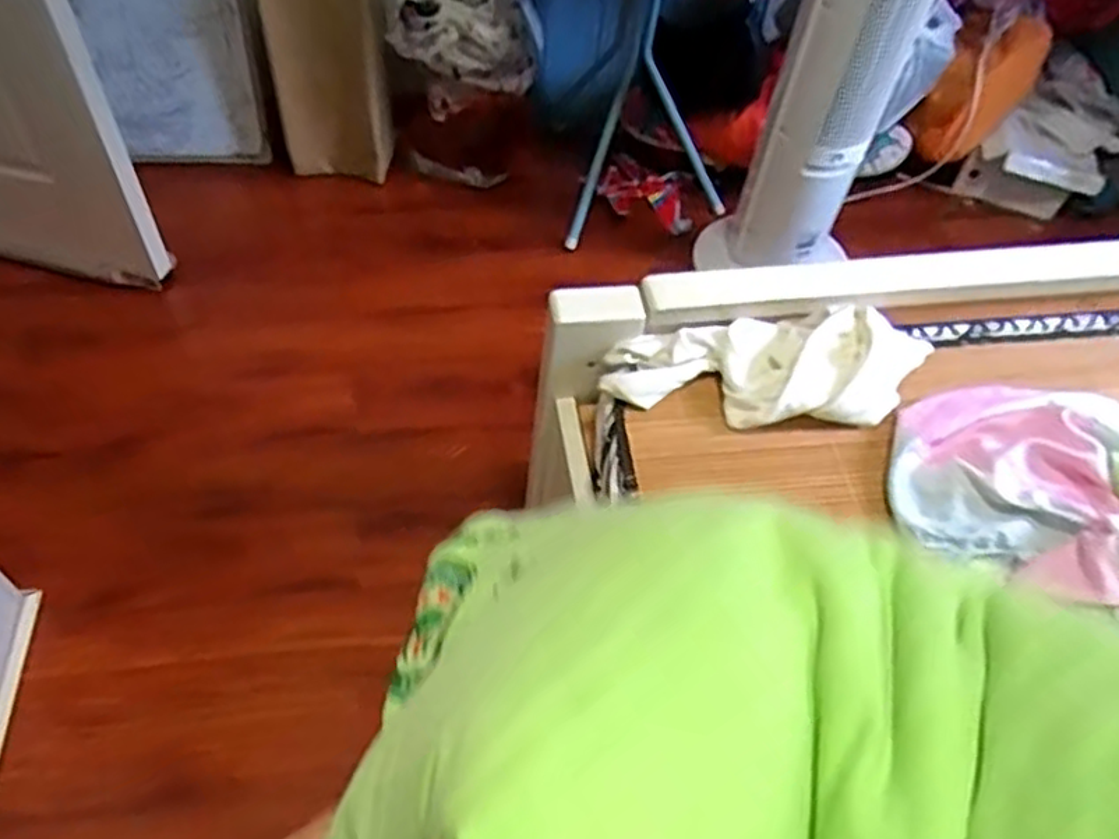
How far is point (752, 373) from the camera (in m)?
0.793
